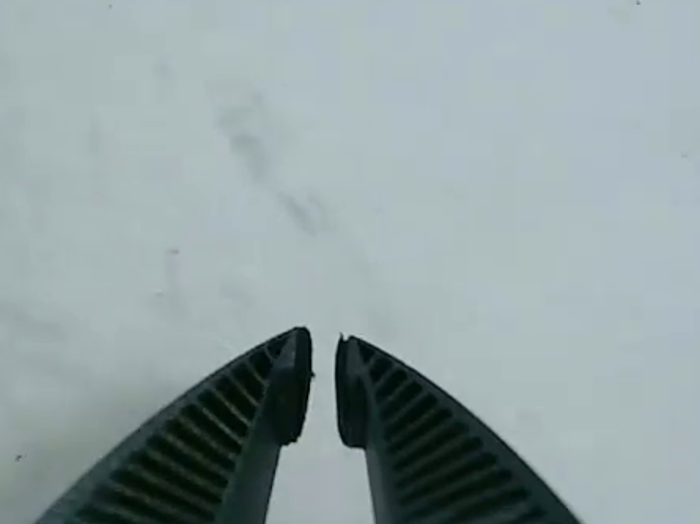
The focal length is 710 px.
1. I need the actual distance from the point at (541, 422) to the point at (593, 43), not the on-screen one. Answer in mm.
129 mm
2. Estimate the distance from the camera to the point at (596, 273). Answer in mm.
199 mm
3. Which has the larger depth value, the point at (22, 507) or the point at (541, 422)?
The point at (541, 422)
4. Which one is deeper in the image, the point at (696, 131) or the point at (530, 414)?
The point at (696, 131)
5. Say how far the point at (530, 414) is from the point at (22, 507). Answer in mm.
120 mm
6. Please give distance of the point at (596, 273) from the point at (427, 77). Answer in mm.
77 mm
